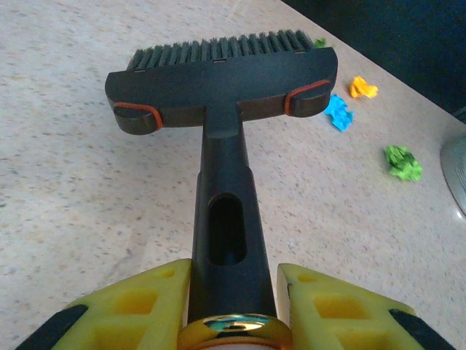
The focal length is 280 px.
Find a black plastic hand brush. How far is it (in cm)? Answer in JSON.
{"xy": [215, 84], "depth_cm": 15.3}
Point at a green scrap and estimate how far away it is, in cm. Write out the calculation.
Position in the image: (405, 167)
Endpoints: (403, 146), (403, 180)
Size in pixels = 180 - 146 = 34 px
Physical size ≈ 4.9 cm
Distance = focal length · physical size / size in pixels = 280 · 4.9 / 34 = 40.4 cm
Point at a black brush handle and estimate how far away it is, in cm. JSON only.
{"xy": [230, 276], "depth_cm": 7.9}
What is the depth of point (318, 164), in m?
0.355
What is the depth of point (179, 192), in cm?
25.6
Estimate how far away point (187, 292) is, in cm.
7.8
